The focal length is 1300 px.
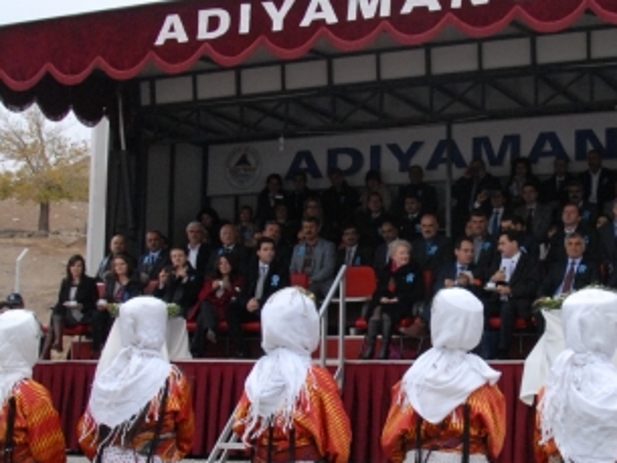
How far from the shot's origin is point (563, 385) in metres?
4.62

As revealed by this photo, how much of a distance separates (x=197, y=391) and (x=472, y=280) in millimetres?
2914

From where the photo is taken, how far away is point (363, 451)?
1189cm

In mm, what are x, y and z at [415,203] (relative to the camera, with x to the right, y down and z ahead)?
(1205, -317, 14549)

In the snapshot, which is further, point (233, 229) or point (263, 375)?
point (233, 229)

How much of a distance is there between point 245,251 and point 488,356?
365 cm

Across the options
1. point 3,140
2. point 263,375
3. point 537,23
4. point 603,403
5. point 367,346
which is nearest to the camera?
point 603,403

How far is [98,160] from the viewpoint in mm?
16465

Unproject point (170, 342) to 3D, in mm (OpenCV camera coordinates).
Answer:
(-823, 673, 7935)

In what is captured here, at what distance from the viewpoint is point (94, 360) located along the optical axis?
550 inches

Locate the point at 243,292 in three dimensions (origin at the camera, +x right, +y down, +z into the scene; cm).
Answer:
(-67, 64, 1385)

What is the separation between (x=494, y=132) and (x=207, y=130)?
147 inches

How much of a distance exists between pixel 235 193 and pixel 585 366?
1271cm

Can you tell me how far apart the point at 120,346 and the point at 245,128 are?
10.7 metres

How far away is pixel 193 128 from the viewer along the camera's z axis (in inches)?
658

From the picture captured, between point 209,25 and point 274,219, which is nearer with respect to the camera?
point 209,25

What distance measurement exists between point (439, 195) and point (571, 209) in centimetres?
372

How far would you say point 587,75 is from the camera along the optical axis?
14.4m

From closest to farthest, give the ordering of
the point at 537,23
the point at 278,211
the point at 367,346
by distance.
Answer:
the point at 537,23
the point at 367,346
the point at 278,211

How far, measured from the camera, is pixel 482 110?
1476 centimetres

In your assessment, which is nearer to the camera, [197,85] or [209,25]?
[209,25]

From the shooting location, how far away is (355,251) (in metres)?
14.2

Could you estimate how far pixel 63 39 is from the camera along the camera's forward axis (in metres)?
13.1
